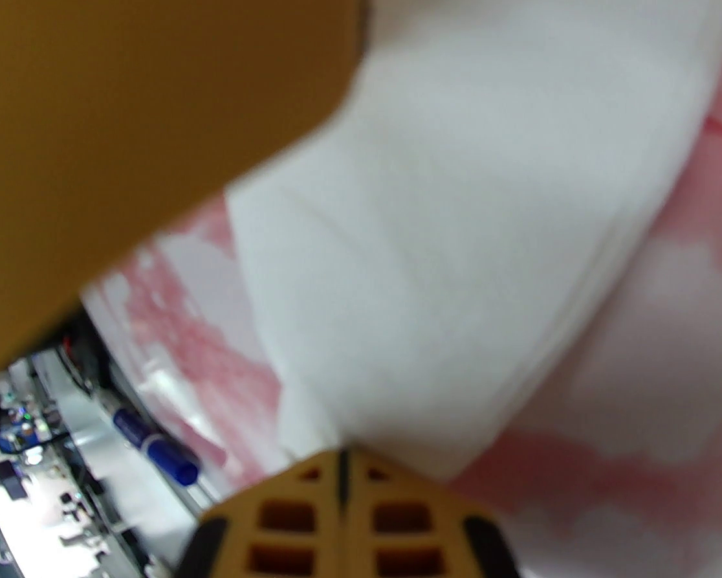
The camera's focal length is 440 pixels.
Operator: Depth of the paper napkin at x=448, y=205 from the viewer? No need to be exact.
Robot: 7 centimetres.
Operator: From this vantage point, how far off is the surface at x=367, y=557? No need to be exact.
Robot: 5 centimetres.
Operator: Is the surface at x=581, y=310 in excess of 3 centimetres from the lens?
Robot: Yes.
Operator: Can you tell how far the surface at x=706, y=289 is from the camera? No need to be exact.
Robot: 5 centimetres.
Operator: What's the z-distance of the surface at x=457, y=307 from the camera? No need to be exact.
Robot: 7 centimetres.
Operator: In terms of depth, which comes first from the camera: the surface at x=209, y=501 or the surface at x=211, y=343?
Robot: The surface at x=211, y=343.
